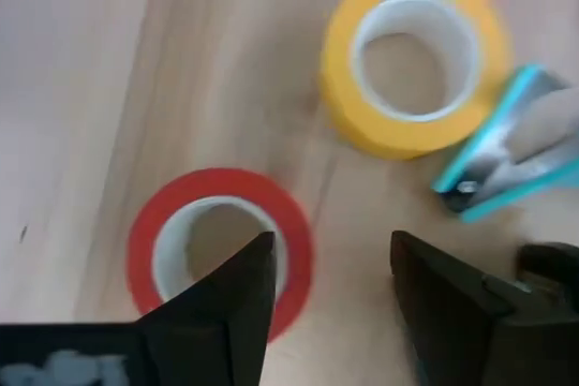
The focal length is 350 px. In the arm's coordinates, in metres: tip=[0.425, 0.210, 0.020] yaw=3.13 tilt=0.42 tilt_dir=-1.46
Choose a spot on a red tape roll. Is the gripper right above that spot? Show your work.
Red tape roll: pixel (222, 249)
Where the gripper would land: (340, 244)
Offset right in the picture ≈ -0.044 m
Offset up in the picture ≈ -0.002 m
Picture right, in the arm's axes = (cos(yaw), sin(yaw)) = (cos(3.13), sin(3.13)) = (-1.000, 0.012)
Picture up, in the arm's axes = (-sin(yaw), cos(yaw)) = (-0.012, -1.000)
Move = offset right × picture right + offset up × picture up = -0.044 × (-1.000, 0.012) + (-0.002) × (-0.012, -1.000) = (0.044, 0.001) m
Goal = tip + move = (0.425, 0.210) + (0.044, 0.001) = (0.469, 0.211) m
Length of the move = √(0.044² + 0.001²) = 0.044 m
Lined up (within 0.02 m)? 0.044 ≥ 0.02, so no
